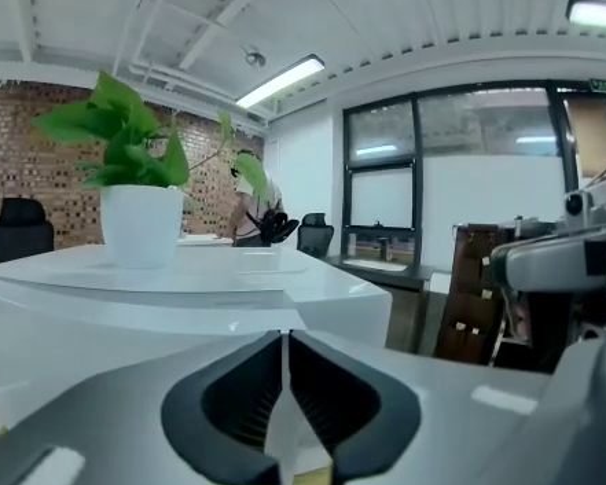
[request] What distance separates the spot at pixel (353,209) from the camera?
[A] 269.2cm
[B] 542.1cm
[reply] A
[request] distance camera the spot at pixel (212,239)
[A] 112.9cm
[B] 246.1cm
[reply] B
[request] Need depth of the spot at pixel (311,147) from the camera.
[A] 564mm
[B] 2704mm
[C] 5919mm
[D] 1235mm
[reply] B
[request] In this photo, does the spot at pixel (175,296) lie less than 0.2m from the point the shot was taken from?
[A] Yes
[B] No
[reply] A
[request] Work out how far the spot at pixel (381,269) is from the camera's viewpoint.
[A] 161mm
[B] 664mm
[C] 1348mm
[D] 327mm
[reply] C
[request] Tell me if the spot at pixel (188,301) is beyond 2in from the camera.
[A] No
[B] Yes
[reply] B
